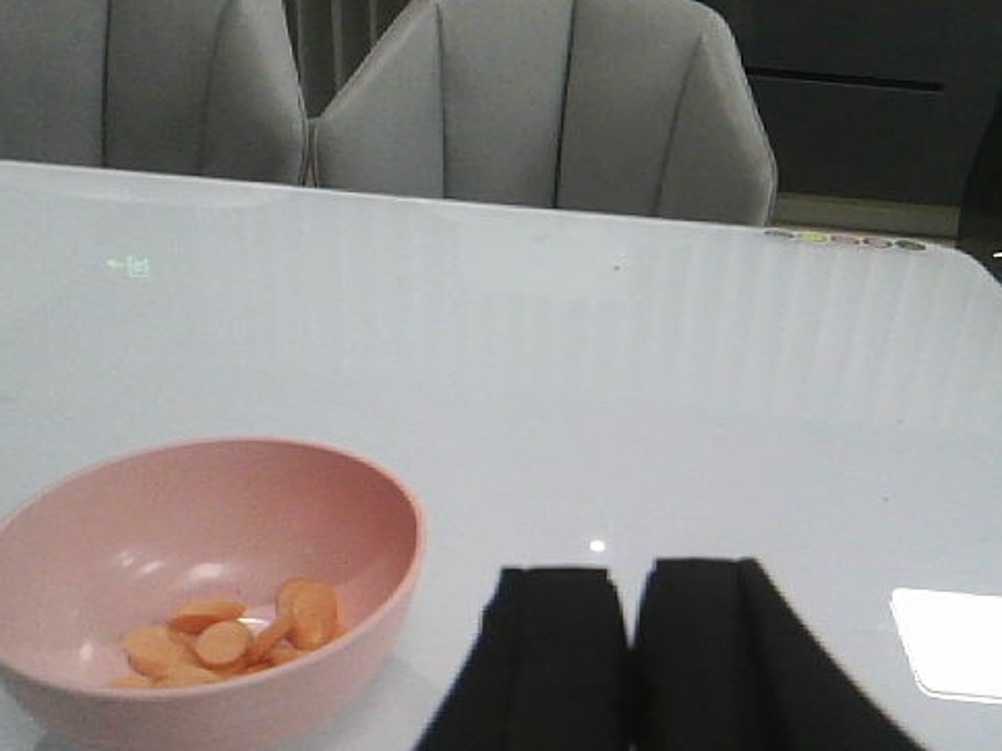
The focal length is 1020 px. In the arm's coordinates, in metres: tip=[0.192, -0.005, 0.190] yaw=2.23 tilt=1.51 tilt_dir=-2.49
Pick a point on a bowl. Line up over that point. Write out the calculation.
Bowl: at (214, 520)
Spot straight below the gripper: (633, 642)
Offset right in the picture ≈ -0.140 m
Offset up in the picture ≈ 0.221 m
Picture right, in the arm's axes = (cos(yaw), sin(yaw)) = (cos(2.23), sin(2.23)) = (-0.612, 0.790)
Picture up, in the arm's axes = (-sin(yaw), cos(yaw)) = (-0.790, -0.612)
Move = offset right × picture right + offset up × picture up = -0.140 × (-0.612, 0.790) + 0.221 × (-0.790, -0.612) = (-0.089, -0.246) m
New position = tip + move = (0.192, -0.005) + (-0.089, -0.246) = (0.103, -0.251) m
Length of the move = √((-0.089)² + (-0.246)²) = 0.262 m
Already lined up (within 0.02 m)? 0.262 ≥ 0.02, so no
